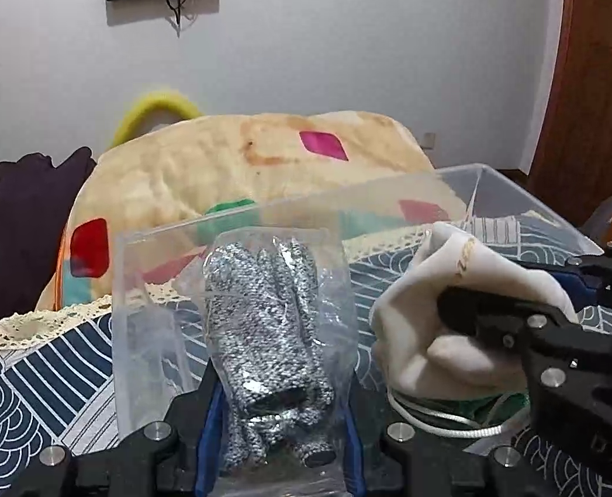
Q: what depth is point [336, 110] at
A: 1.50 m
Q: Say which is nearer to the lens: point [26, 222] or point [562, 271].
A: Point [562, 271]
Q: I'd like to know the distance between point [477, 353] and point [227, 197].
A: 0.47 m
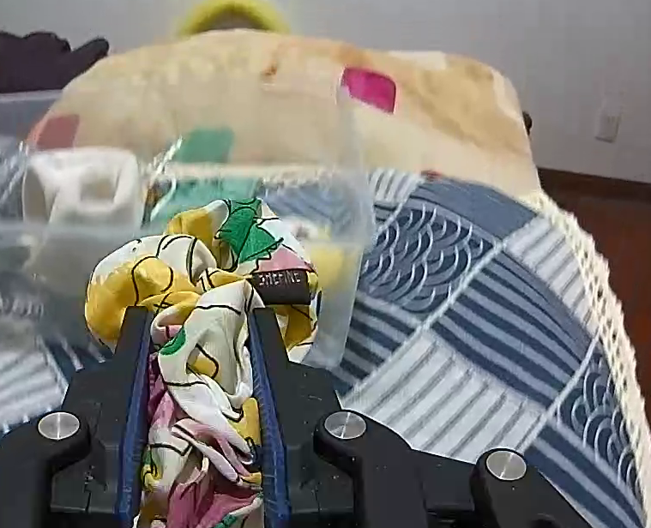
Q: what depth is point [340, 15] at
A: 1.43 m
Q: Say which is nearer to the lens: point [642, 226] or point [210, 220].
A: Point [210, 220]
Q: I'd like to know the distance between point [642, 226] and point [340, 15].
A: 1.27 m
